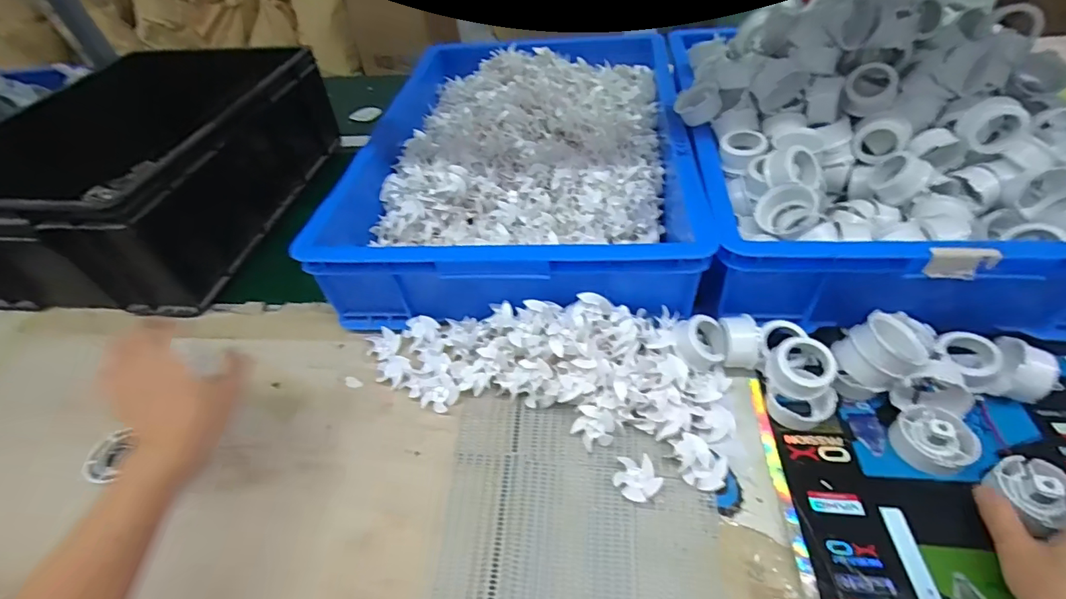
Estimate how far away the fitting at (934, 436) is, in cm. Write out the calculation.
Opposite edges: (888, 441), (980, 441)
True span ≈ 7.8 cm
Span in the image = 980 - 888 = 92 px
Focal length ≈ 480 px
Distance from the camera = focal length * true span / span in the image = 480 * 7.8 / 92 = 40.7 cm
